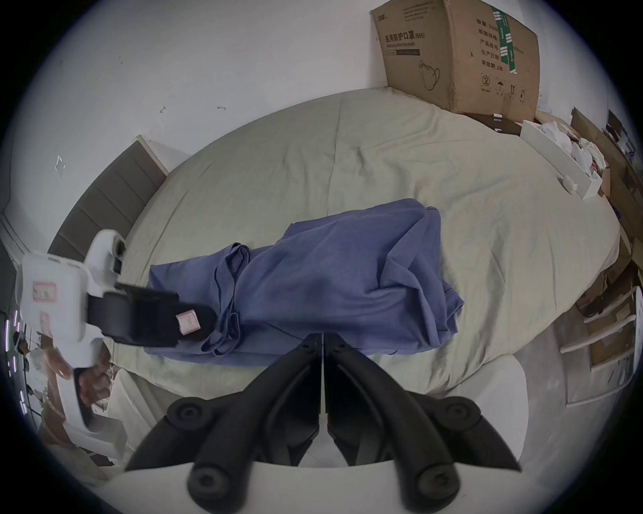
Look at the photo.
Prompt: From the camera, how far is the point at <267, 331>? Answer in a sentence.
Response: The camera sees the point at <267, 331> at a depth of 0.183 meters.

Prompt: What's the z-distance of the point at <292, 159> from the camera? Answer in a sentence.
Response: By my estimate, the point at <292, 159> is 0.386 meters from the camera.

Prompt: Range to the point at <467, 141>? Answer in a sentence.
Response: Relative to the camera, the point at <467, 141> sits at a depth of 0.290 meters.

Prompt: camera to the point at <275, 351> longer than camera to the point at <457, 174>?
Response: No.

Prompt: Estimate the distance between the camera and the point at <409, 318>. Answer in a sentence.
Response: The z-distance from the camera to the point at <409, 318> is 0.133 meters.

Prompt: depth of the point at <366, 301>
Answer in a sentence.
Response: Relative to the camera, the point at <366, 301> sits at a depth of 0.145 meters.

